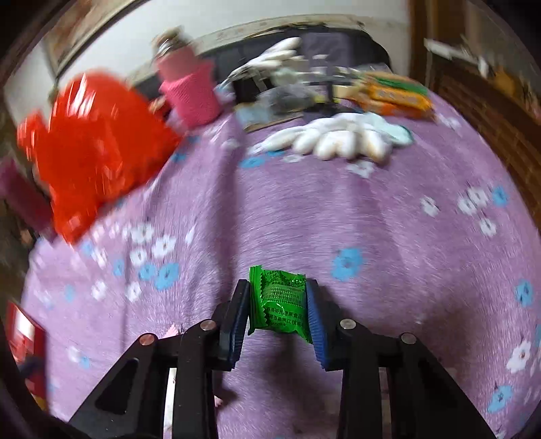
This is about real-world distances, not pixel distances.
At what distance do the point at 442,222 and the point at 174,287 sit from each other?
0.707 feet

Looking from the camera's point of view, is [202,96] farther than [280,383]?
Yes

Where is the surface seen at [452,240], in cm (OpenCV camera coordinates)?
(13.2, 0.6, 11.5)

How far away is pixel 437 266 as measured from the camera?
4.31 inches

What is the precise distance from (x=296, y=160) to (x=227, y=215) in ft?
0.28

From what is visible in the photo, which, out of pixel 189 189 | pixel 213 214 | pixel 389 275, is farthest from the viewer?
pixel 189 189

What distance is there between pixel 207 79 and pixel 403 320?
376 mm

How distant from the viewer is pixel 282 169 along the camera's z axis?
7.45 inches

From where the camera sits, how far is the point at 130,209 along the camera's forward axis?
0.680ft

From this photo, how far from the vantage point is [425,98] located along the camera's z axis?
181mm

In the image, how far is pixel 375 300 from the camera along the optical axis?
0.11 m

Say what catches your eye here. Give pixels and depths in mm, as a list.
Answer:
- purple flowered tablecloth (389, 216): 139 mm
- small green snack packet (281, 302): 108 mm

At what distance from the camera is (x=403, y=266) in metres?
0.12

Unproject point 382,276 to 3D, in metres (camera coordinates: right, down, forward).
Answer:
(0.067, 0.028, 0.118)

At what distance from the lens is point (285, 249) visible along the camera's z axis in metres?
0.14

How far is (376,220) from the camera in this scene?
140 mm

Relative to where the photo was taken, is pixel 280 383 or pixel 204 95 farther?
pixel 204 95

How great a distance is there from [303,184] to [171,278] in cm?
13.6
